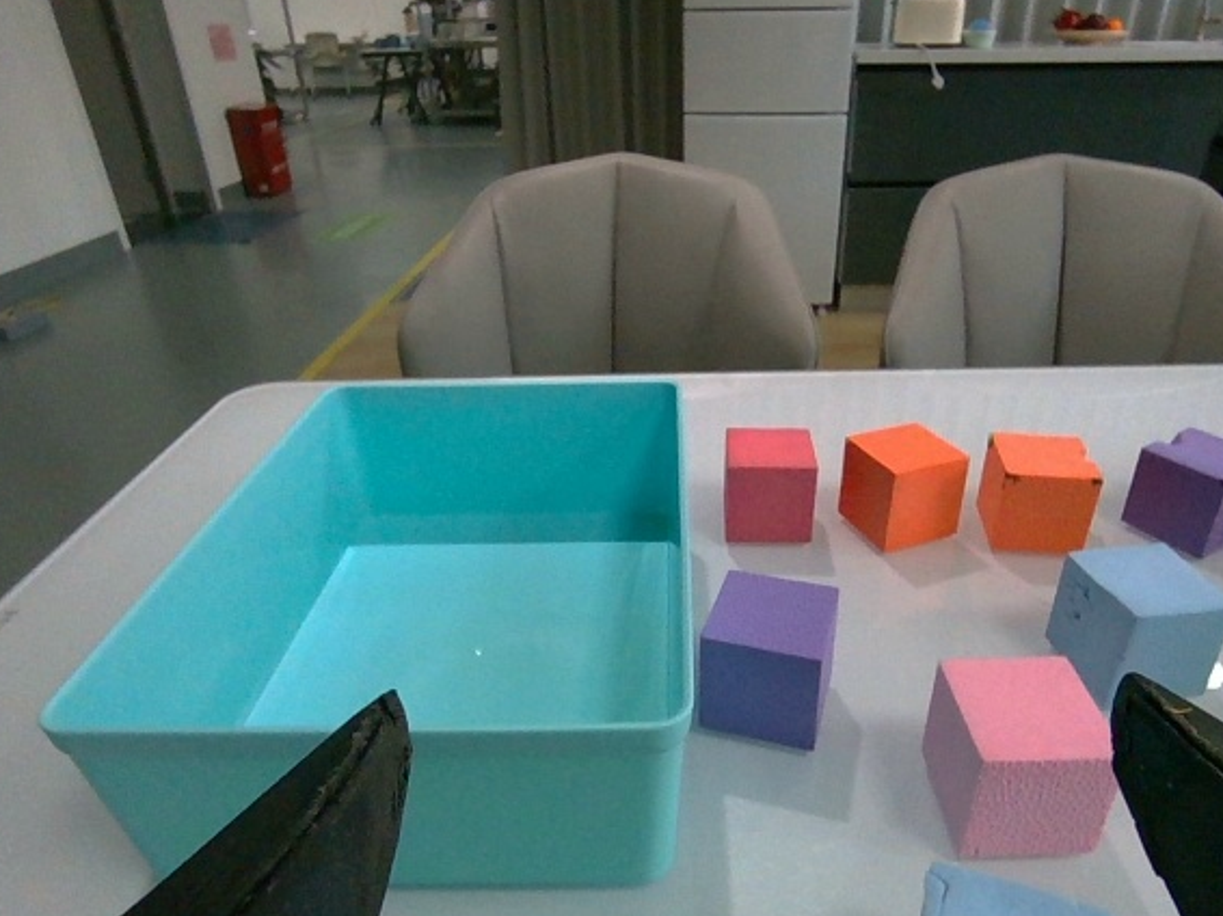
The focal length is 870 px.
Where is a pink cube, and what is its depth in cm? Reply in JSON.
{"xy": [1020, 752], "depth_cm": 34.0}
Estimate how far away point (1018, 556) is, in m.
0.57
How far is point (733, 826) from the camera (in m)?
0.39
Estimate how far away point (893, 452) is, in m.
0.57
